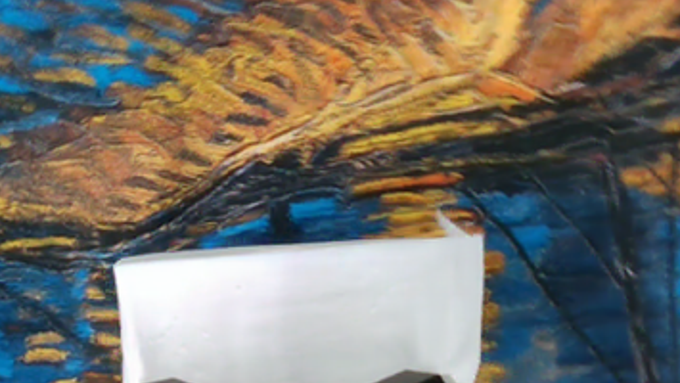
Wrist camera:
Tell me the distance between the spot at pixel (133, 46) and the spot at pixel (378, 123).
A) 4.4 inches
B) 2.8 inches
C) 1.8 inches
A) 4.4 inches
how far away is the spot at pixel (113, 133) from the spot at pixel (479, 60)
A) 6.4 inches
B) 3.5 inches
A) 6.4 inches
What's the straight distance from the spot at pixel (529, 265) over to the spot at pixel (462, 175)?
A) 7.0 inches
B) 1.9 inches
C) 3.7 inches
B) 1.9 inches
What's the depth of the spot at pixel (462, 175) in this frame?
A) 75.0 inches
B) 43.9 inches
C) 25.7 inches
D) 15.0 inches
D) 15.0 inches
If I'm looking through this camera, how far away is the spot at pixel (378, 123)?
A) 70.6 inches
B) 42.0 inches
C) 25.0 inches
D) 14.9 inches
D) 14.9 inches
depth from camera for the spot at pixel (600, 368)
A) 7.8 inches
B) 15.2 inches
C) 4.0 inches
B) 15.2 inches
